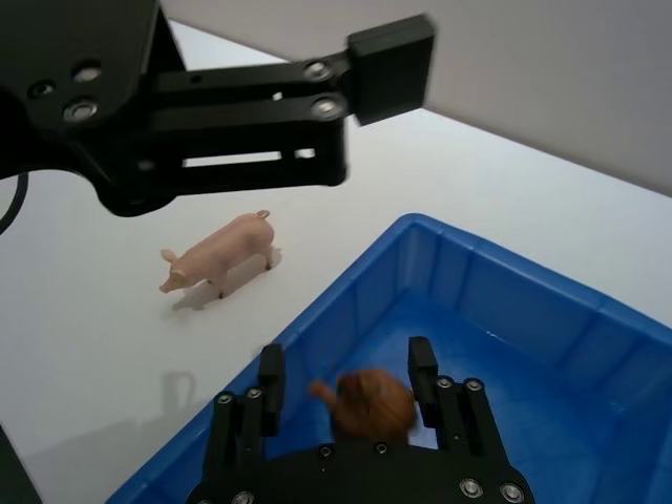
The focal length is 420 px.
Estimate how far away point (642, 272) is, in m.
0.322
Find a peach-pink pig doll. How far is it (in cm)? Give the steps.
Pixel: (221, 257)
Opposite edges: (160, 289), (273, 237)
Size in the image = sqrt((273 - 160)^2 + (289 - 237)^2) = 124 px
True size ≈ 9.2 cm
Distance = focal length * true size / size in the image = 420 * 9.2 / 124 = 31.2 cm
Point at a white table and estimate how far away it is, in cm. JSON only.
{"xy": [105, 347], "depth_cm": 30.3}
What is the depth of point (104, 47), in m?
0.079
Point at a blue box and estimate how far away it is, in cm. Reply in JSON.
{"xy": [503, 305], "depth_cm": 26.2}
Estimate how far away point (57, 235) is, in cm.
38.5
